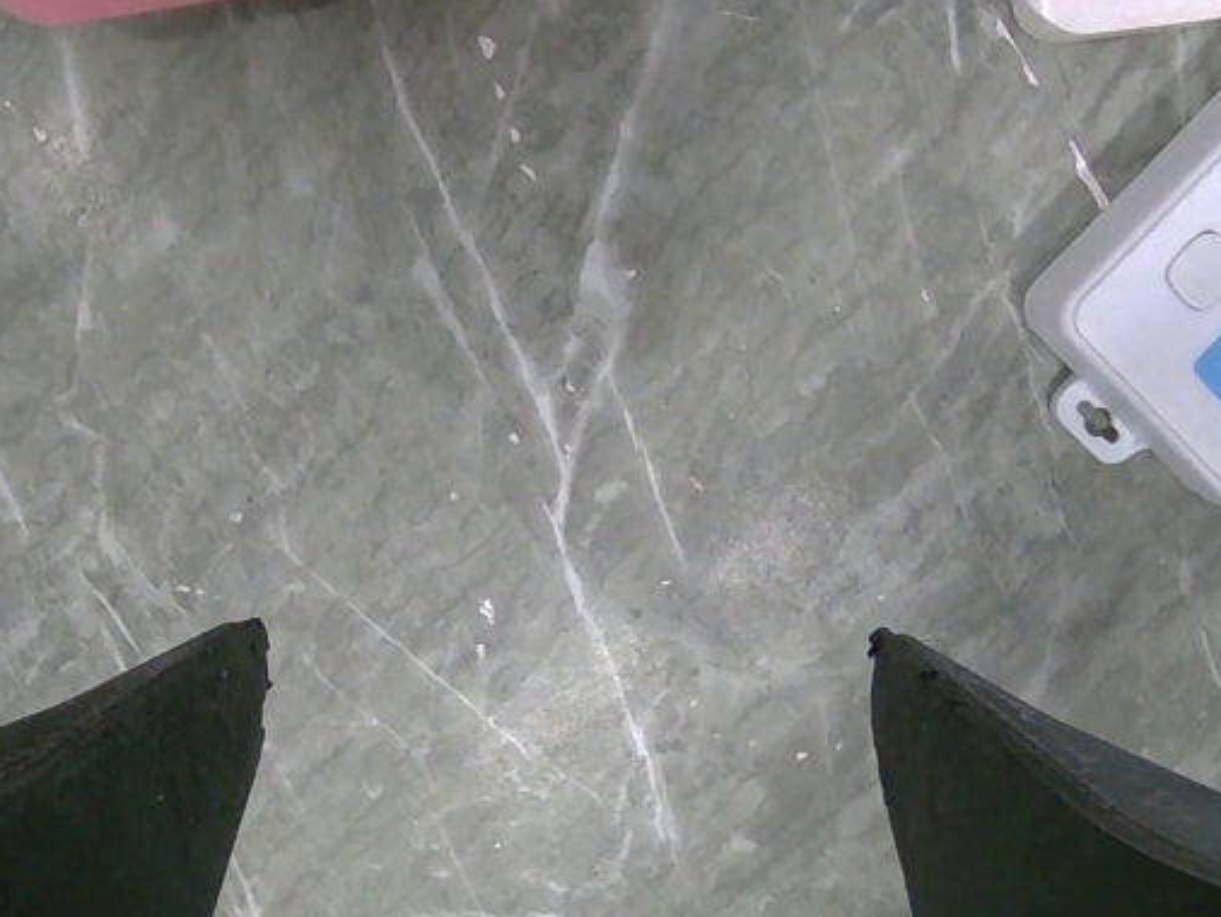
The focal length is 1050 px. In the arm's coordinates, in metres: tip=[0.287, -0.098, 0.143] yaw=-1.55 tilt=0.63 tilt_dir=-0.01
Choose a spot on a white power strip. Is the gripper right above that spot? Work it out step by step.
White power strip: pixel (1210, 314)
Going straight down, the gripper lands at: (577, 460)
Offset right in the image: about 0.146 m
Offset up in the image: about 0.042 m
Image right, in the arm's axes = (cos(yaw), sin(yaw)) = (cos(-1.55), sin(-1.55)) = (0.021, -1.000)
Image up, in the arm's axes = (-sin(yaw), cos(yaw)) = (1.000, 0.021)
Move = offset right * image right + offset up * image up = 0.146 * (0.021, -1.000) + 0.042 * (1.000, 0.021) = (0.045, -0.145) m
Goal = tip + move = (0.287, -0.098) + (0.045, -0.145) = (0.332, -0.243) m
Length of the move = sqrt(0.045^2 + (-0.145)^2) = 0.152 m
Lined up (within 0.02 m)? 0.152 >= 0.02, so no
